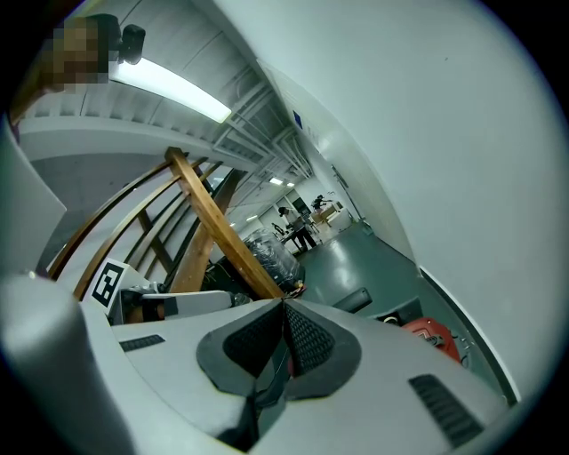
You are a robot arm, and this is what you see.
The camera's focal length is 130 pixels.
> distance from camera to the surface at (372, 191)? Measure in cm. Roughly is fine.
91 centimetres
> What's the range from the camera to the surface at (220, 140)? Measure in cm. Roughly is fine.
156 centimetres
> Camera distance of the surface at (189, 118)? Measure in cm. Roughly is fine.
113 centimetres
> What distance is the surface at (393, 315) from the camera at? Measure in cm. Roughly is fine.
40 centimetres
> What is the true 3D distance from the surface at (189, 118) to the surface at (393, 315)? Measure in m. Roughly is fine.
2.44 metres
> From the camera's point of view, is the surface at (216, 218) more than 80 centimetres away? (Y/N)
Y
